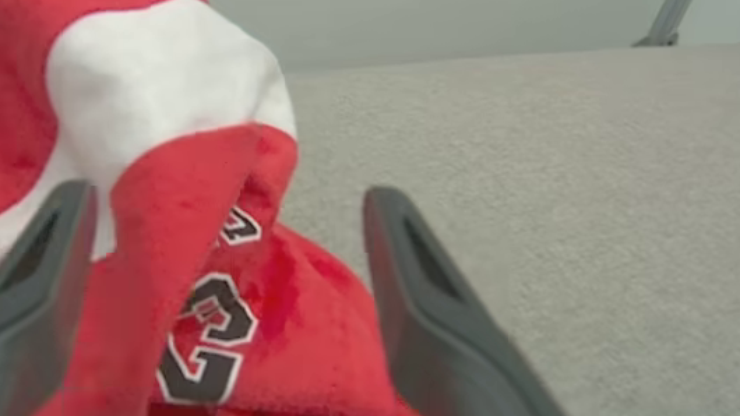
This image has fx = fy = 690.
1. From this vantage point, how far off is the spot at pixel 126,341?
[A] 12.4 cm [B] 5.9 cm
[A]
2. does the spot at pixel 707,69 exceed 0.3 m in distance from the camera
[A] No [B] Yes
[B]
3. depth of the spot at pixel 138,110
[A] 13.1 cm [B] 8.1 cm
[A]
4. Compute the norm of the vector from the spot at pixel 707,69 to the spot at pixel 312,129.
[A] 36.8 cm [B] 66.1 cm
[A]
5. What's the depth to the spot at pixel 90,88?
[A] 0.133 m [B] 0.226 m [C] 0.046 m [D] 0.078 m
[A]
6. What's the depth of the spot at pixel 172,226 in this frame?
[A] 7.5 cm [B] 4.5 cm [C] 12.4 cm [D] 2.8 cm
[C]
